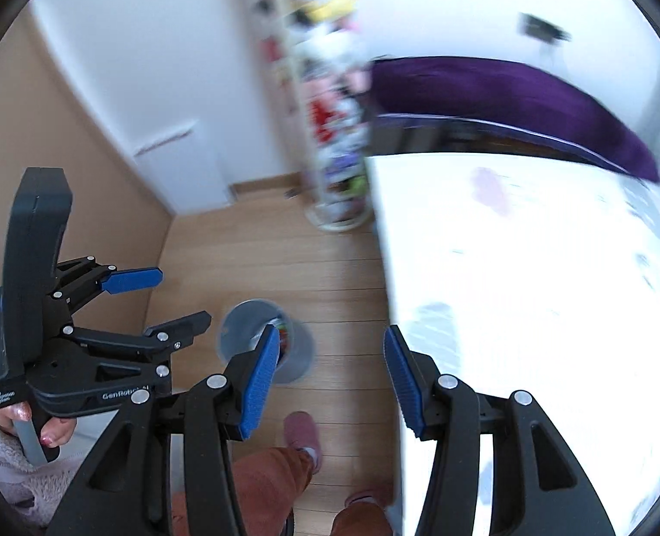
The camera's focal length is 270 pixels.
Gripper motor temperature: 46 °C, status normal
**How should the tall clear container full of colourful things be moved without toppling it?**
Keep it upright and support its base

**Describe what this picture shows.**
A robot gripper with blue-tipped jaws is held beside a white tabletop, above a wooden floor with a small bin on it, while a seated person in reddish-brown trousers holds another gripper at the left.

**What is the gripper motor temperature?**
The gripper motor temperature is 46 °C.

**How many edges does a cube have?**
A cube has 12 edges.

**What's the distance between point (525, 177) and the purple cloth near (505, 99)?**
about 22.7 cm

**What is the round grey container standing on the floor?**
A small waste bin

